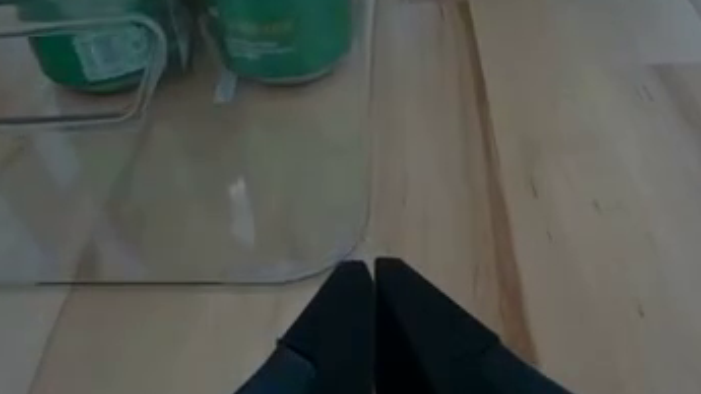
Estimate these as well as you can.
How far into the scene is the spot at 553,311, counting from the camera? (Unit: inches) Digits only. 7.3
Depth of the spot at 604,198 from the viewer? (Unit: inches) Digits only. 8.5
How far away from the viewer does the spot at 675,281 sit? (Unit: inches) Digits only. 7.5
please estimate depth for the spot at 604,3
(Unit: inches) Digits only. 11.9
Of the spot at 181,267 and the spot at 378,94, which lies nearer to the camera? spot at 181,267
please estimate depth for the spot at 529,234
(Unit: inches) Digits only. 8.1
